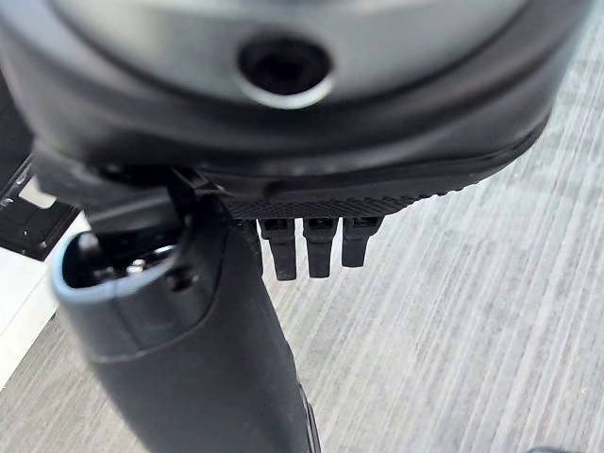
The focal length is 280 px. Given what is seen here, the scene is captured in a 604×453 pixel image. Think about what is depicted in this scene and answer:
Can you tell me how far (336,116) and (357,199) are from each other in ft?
0.105

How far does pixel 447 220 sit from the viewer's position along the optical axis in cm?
57.5

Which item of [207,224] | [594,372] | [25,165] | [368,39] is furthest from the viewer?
[25,165]

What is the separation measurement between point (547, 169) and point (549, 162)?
0.59 inches

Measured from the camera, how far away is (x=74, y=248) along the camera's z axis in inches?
2.13

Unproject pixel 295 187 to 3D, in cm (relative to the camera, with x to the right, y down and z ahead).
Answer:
(-0.1, -1.2, 6.6)

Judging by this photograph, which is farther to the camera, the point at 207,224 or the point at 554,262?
the point at 554,262

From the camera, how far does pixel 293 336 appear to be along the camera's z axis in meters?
0.628

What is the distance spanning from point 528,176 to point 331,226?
595 mm

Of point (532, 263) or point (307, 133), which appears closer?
point (307, 133)

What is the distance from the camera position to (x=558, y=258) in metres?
0.481

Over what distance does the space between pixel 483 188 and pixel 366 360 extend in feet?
1.350

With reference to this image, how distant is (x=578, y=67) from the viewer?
568mm

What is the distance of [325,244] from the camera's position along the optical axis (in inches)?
5.77

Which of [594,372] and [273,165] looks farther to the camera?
[594,372]

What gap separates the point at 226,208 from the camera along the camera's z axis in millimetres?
70

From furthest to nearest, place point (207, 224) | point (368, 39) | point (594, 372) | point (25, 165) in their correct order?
1. point (25, 165)
2. point (594, 372)
3. point (207, 224)
4. point (368, 39)

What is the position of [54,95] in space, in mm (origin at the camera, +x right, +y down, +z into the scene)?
(-39, -22, 45)

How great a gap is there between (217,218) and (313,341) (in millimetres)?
588

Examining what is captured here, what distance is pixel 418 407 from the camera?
492 mm

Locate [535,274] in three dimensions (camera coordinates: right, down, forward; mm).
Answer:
(402, 63, 487)

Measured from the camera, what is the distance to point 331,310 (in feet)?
2.007

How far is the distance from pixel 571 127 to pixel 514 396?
0.504 meters
